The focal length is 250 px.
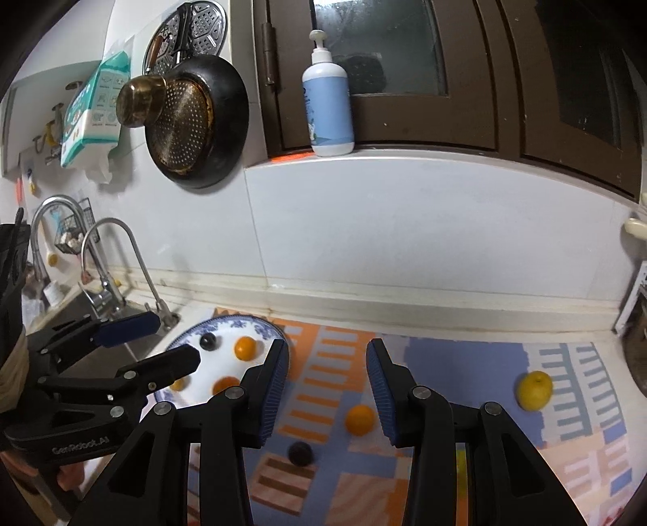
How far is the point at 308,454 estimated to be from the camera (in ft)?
0.649

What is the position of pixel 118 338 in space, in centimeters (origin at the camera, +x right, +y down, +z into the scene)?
(-15.0, 4.3, 12.9)

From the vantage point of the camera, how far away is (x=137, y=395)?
81 mm

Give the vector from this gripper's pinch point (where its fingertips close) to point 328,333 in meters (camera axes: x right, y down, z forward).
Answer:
(0.000, 0.046, 0.239)

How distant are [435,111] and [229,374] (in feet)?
1.538

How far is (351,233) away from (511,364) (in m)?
0.297

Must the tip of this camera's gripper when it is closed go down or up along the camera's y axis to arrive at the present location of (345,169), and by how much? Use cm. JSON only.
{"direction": "up", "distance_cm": 17.2}

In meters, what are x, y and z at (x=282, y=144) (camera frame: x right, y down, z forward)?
(-0.073, -0.215, 0.356)

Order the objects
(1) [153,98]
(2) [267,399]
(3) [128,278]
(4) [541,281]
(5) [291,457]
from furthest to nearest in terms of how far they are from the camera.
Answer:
(3) [128,278] > (4) [541,281] > (1) [153,98] > (5) [291,457] > (2) [267,399]

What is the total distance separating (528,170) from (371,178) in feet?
0.709

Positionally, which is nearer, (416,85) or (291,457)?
(291,457)

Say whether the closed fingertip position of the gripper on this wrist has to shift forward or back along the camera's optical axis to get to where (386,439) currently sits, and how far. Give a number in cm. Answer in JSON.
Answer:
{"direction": "forward", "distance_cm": 9.0}

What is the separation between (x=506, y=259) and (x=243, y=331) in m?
0.414

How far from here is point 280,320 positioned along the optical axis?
1.309 feet

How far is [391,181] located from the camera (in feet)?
0.924

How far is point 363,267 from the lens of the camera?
357 mm

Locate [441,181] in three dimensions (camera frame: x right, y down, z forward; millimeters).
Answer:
(138, -117, 262)

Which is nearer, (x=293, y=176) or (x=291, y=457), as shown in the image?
(x=291, y=457)

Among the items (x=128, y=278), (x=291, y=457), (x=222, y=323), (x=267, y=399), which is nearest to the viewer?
(x=267, y=399)

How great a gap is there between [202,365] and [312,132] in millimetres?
364

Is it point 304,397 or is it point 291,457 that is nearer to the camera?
point 291,457

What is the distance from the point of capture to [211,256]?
1.421 ft

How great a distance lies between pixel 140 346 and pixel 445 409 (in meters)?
0.540

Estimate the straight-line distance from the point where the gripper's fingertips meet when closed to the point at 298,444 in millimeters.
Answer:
152

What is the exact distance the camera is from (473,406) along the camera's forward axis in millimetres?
230

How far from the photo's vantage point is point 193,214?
39.2 cm

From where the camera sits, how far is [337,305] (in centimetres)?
38.6
